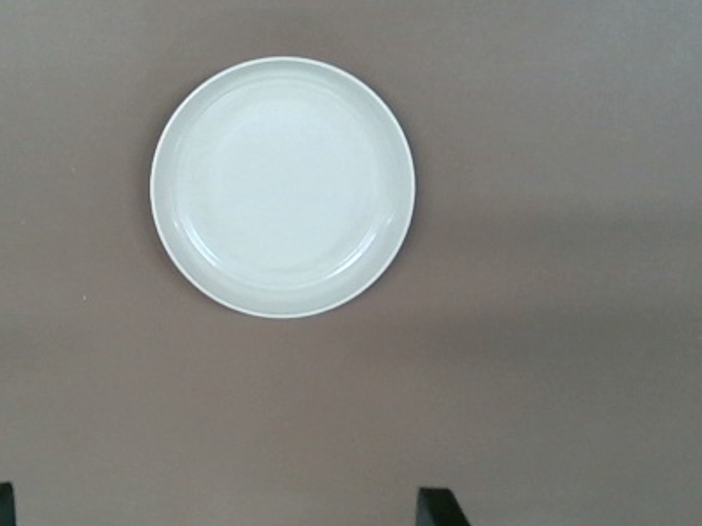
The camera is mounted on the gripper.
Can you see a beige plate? yes
